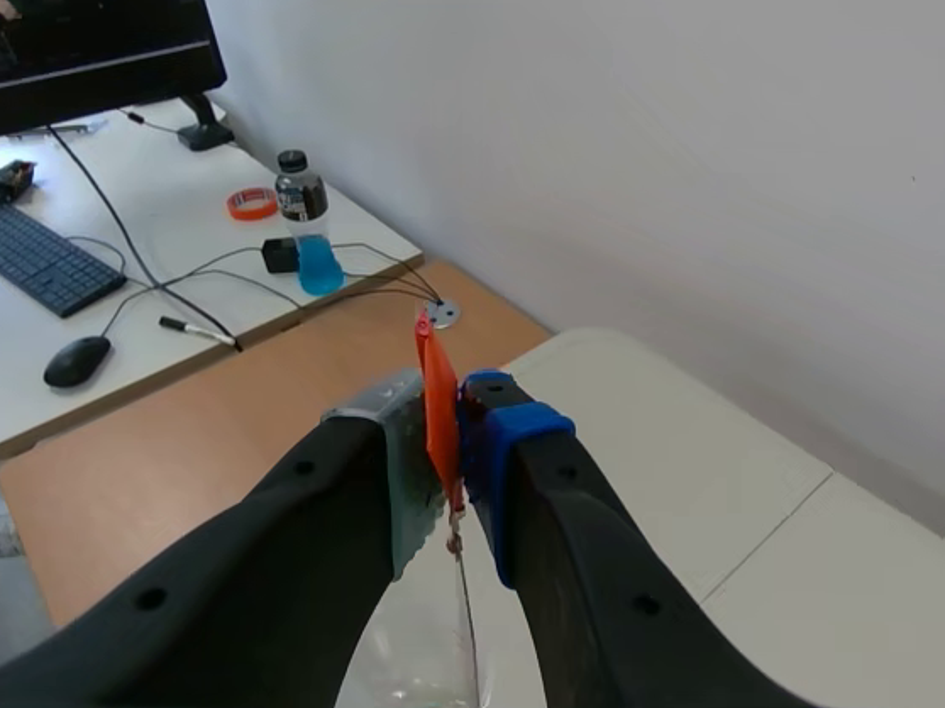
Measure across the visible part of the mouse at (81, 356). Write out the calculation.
True size ~ 9.8 cm
Opposite edges: (52, 386), (102, 336)
Apparent size = sqrt((102 - 52)**2 + (386 - 336)**2) = 71 px
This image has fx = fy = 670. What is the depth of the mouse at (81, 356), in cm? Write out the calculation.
Distance = focal length * true size / apparent size = 670 * 9.8 / 71 = 92.5 cm
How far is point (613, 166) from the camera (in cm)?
75.5
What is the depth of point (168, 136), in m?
1.474
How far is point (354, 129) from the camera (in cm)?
115.8
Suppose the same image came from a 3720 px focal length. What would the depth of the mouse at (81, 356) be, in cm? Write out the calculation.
Distance = focal length * true size / apparent size = 3720 * 9.8 / 71 = 513.5 cm
